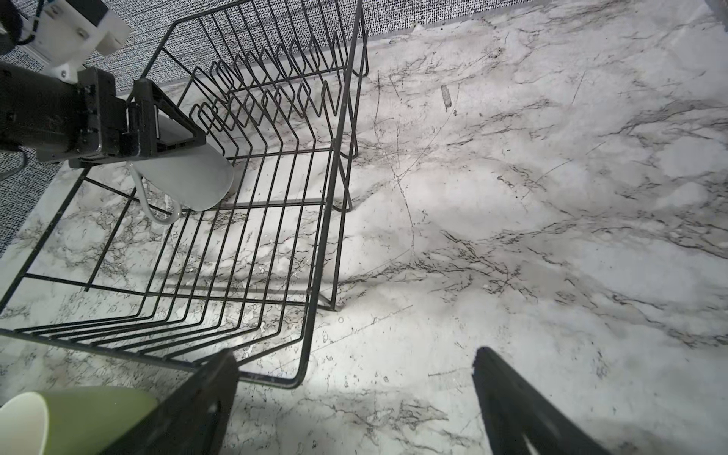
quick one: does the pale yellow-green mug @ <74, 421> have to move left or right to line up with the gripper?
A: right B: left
A

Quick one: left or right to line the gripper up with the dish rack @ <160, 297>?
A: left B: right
A

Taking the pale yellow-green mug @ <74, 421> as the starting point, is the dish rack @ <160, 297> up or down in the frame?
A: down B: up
B

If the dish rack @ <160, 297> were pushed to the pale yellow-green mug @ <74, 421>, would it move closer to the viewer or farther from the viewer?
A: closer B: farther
A

